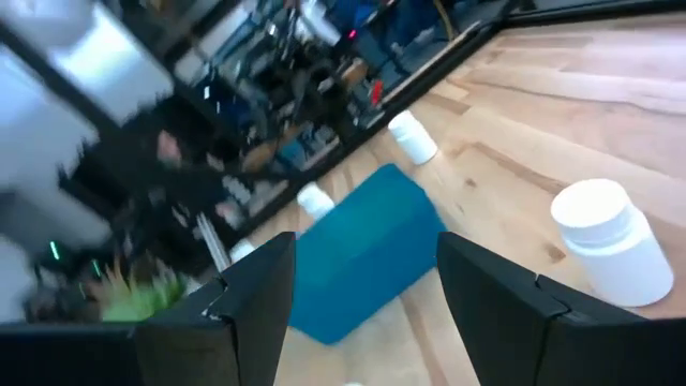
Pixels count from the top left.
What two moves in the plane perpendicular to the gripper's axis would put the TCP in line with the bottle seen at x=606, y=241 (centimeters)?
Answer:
right 12.6 cm / down 3.2 cm
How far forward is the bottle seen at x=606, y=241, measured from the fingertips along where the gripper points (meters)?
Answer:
0.063 m
